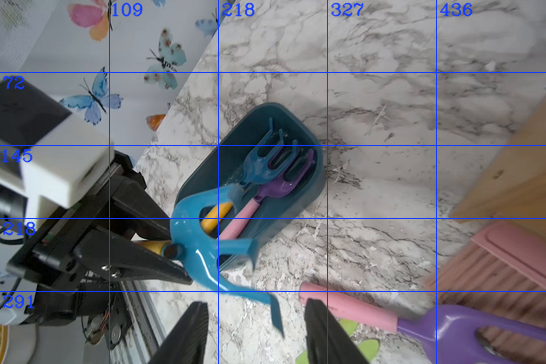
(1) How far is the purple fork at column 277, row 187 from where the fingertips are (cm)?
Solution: 24.3
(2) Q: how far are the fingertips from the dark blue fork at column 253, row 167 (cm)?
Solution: 26.7
